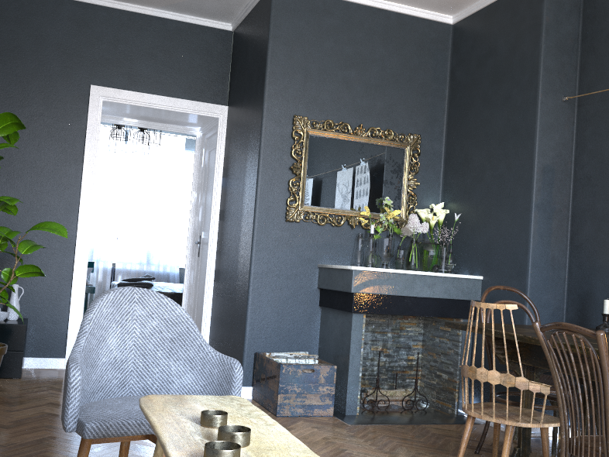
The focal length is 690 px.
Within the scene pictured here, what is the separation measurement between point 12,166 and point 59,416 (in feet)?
7.65

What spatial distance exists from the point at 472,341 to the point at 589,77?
6.31ft

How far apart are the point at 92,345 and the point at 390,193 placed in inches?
125

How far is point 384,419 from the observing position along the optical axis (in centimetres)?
441

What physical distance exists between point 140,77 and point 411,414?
11.3 ft

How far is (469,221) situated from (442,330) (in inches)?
32.3

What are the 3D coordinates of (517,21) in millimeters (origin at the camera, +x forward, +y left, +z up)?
(4673, -1446, 1409)

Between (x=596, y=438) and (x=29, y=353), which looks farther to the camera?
(x=29, y=353)

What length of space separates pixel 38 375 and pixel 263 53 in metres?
2.89

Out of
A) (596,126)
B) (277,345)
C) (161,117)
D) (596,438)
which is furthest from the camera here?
(161,117)

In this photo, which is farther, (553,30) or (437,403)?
(437,403)

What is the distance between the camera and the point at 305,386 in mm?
4321

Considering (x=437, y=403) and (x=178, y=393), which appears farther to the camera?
(x=437, y=403)

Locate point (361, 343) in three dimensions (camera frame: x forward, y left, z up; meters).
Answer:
(4.50, -0.37, -0.75)

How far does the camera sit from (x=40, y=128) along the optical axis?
5440mm

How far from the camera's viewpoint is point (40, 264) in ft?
17.8

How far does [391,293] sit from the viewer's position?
453cm

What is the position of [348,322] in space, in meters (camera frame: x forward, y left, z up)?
(4.54, -0.29, -0.62)

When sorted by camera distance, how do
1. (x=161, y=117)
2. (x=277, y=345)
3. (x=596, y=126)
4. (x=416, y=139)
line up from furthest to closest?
(x=161, y=117), (x=416, y=139), (x=277, y=345), (x=596, y=126)

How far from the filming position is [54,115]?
548 centimetres

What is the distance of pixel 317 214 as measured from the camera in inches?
196

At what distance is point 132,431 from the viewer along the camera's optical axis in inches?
87.3

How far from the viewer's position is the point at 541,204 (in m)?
4.37
